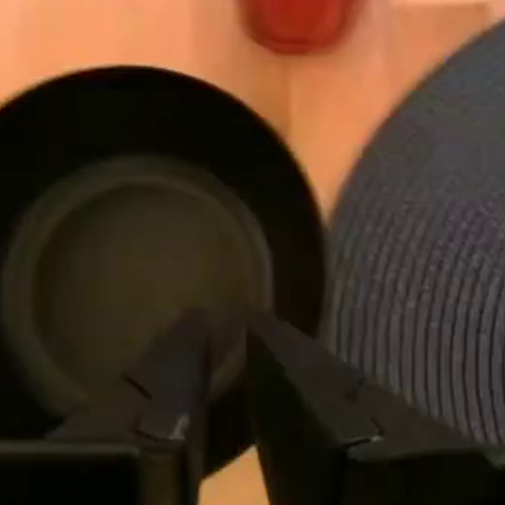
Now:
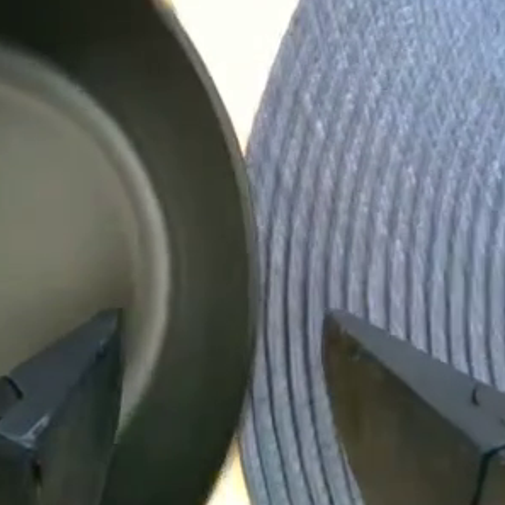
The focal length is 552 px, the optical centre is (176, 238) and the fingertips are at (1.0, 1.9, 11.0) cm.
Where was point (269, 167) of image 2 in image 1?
[337, 245]
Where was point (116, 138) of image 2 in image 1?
[249, 218]
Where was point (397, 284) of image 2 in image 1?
[408, 322]
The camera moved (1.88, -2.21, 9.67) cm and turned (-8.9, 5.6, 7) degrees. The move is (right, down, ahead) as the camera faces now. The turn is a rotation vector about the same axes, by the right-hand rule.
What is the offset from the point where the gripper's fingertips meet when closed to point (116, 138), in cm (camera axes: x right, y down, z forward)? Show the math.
In image 1: (249, 218)
Lens distortion: small
With the camera's turn undone = (249, 218) rotated by (8.9, -5.6, -7) degrees = (187, 126)
Shift in x = 187 − 116 = 71 px
Pixels from centre = 187 − 176 = 11 px
Depth = (focal length × move right − pixels from centre × move ahead) / shift = (552 × 1.88 − 11 × 9.67) / 71 = (1037.76 − 106.37) / 71 = 931.39 / 71 = 13.1 cm
Right of the camera = (x − centre x) × depth / focal length = (116 − 176) × 13.1 / 552 = -1.4 cm
Down from the camera = (y − centre y) × depth / focal length = (138 − 238) × 13.1 / 552 = -2.4 cm
From the fingertips = (right, down, depth) − fingertips = (-1.4, -2.4, 13.1) − (1.0, 1.9, 11.0) = (-2.4, -4.3, 2.1) cm
Between the fingers? no
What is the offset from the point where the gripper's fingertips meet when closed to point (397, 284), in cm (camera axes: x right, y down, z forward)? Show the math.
In image 1: (408, 322)
Lens distortion: small
With the camera's turn undone = (408, 322) rotated by (8.9, -5.6, -7) degrees = (348, 210)
Shift in y = 210 − 284 = -74 px
Pixels from centre = 210 − 238 = -28 px
Depth = (focal length × move down − pixels from centre × move ahead) / shift = (552 × (-2.21) − (-28) × 9.67) / (-74) = (-1219.92 − (-270.76)) / (-74) = -949.16 / (-74) = 12.8 cm
Right of the camera = (x − centre x) × depth / focal length = (397 − 176) × 12.8 / 552 = 5.1 cm
Down from the camera = (y − centre y) × depth / focal length = (284 − 238) × 12.8 / 552 = 1.1 cm
From the fingertips = (right, down, depth) − fingertips = (5.1, 1.1, 12.8) − (1.0, 1.9, 11.0) = (4.1, -0.8, 1.8) cm
Between the fingers? no
